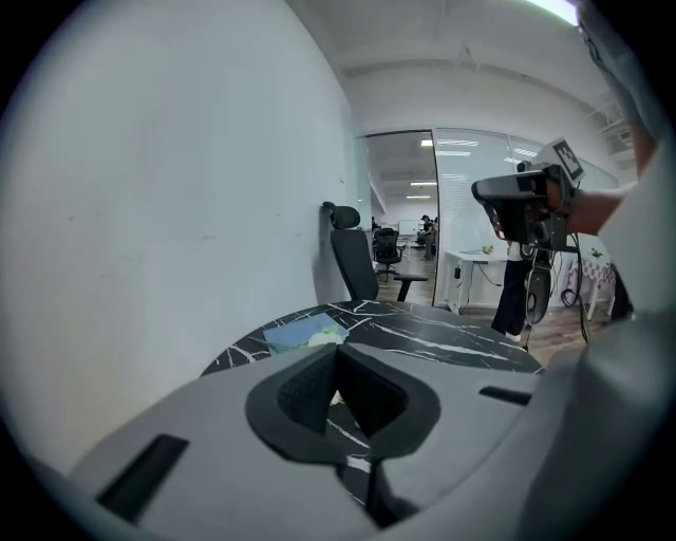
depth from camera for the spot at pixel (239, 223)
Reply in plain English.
Roughly 0.40 metres from the viewpoint.
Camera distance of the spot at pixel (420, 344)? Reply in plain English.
Approximately 0.36 metres.
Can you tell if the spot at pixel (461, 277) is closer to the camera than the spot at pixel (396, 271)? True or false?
True.
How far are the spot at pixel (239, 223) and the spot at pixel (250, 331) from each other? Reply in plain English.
I get 0.33 metres.
